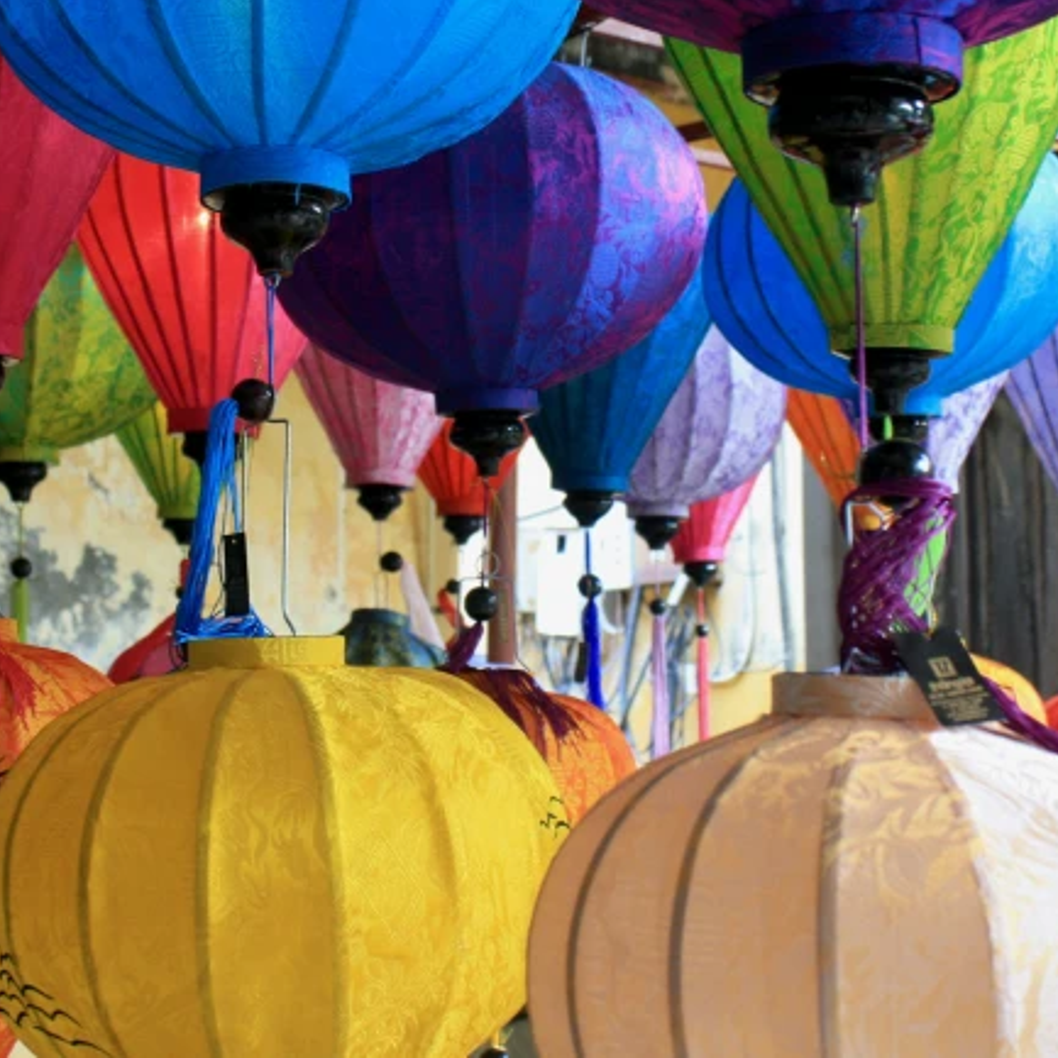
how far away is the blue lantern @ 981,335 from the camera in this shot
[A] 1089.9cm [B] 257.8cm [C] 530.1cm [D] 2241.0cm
[B]
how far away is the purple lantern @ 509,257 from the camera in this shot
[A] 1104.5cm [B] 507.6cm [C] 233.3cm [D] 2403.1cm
[C]
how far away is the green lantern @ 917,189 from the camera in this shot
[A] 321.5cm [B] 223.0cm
[B]
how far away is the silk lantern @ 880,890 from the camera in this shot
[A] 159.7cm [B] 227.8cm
[A]
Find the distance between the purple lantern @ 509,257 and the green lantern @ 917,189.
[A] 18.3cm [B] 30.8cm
[B]
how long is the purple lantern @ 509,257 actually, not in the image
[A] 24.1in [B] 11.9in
[B]
